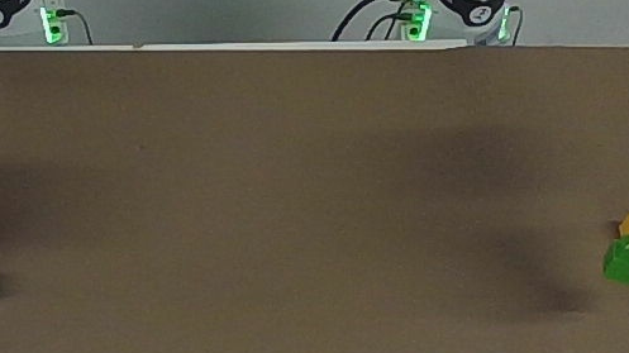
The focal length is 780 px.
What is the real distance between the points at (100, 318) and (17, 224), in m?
0.188
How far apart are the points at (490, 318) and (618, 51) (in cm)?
55.9
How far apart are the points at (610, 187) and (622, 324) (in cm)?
21.9
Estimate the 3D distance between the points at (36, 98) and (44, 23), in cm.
23.4
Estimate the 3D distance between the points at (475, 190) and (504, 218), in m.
0.058
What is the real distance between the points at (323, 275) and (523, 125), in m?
0.400
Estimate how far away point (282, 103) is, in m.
1.180
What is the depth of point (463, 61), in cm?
123.7
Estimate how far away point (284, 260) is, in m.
1.019
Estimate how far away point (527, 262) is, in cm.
101.9
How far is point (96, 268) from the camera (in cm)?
101.0
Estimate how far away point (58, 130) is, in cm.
114.0
